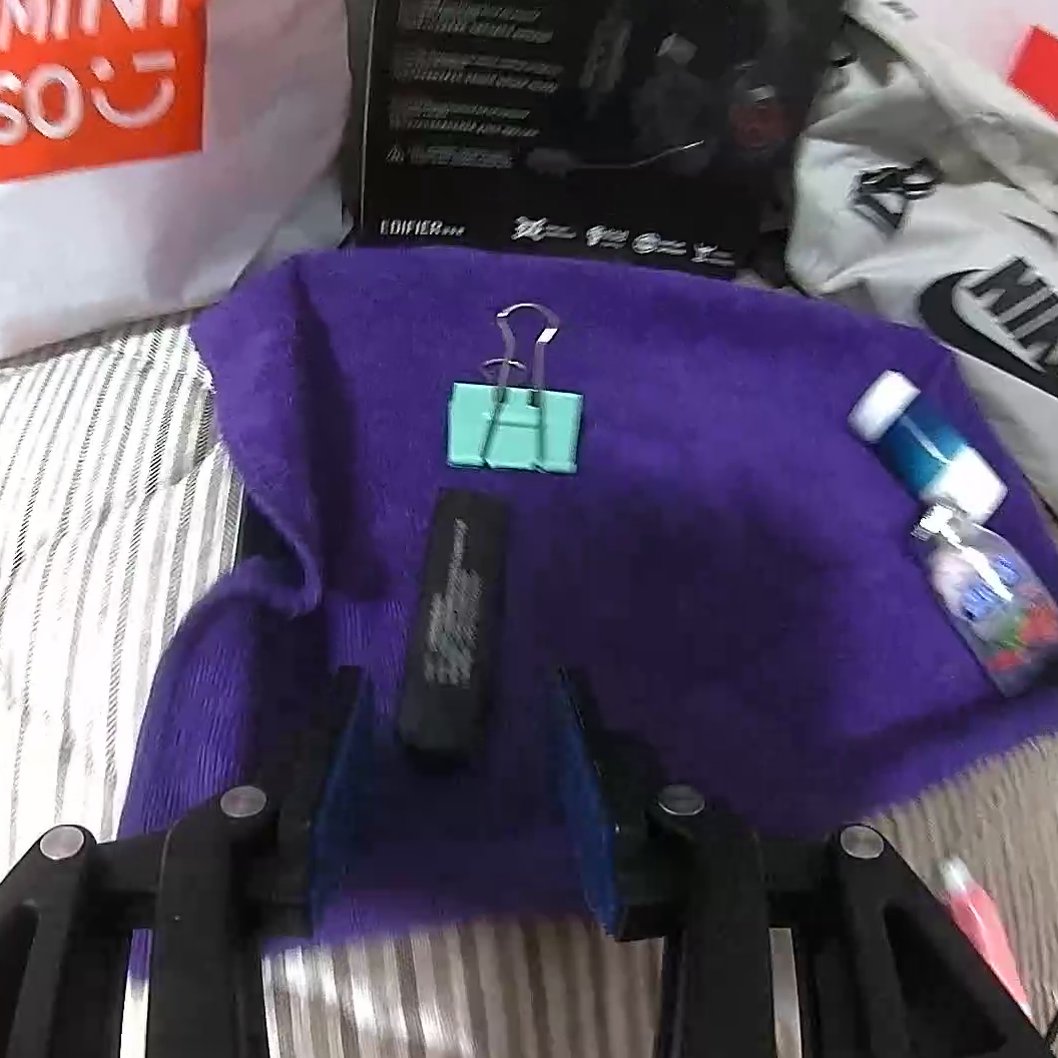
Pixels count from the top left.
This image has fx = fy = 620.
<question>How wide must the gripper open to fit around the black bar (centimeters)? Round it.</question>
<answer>2 centimeters</answer>
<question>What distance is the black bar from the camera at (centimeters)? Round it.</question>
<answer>16 centimeters</answer>
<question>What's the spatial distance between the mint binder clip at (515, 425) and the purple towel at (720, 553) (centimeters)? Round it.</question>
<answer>8 centimeters</answer>
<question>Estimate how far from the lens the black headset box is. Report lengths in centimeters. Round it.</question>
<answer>19 centimeters</answer>
